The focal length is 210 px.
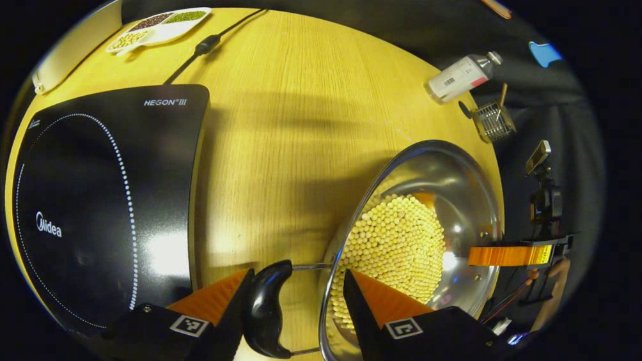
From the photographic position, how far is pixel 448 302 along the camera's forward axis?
0.195 m

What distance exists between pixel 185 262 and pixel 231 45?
0.897 feet

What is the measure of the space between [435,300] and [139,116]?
1.277 ft

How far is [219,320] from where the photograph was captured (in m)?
0.062

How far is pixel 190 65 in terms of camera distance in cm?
16.1

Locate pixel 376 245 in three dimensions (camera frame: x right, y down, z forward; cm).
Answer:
(5.5, 7.2, 18.6)

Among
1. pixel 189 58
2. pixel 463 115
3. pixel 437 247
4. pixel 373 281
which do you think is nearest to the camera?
pixel 373 281

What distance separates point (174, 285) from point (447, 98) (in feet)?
1.500

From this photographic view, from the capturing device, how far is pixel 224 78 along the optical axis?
0.567 ft

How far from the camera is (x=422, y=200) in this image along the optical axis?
0.709ft

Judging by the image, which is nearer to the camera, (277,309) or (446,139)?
(277,309)

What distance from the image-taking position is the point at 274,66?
0.653 ft

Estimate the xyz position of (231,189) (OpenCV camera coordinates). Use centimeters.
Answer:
(-7.2, 0.8, 15.2)

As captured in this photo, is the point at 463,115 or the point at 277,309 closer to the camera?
the point at 277,309

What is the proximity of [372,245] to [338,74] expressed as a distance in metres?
0.233

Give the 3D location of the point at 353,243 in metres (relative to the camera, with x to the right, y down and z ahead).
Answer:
(0.031, 0.065, 0.179)

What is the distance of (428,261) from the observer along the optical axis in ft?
0.677

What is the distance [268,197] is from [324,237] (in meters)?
0.063

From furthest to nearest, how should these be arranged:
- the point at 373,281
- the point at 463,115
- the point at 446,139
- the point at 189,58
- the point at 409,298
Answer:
the point at 463,115 → the point at 446,139 → the point at 189,58 → the point at 373,281 → the point at 409,298

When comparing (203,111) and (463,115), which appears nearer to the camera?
(203,111)

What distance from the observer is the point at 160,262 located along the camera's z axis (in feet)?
0.275

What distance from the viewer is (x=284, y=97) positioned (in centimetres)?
19.3

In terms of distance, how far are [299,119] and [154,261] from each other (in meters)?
0.183
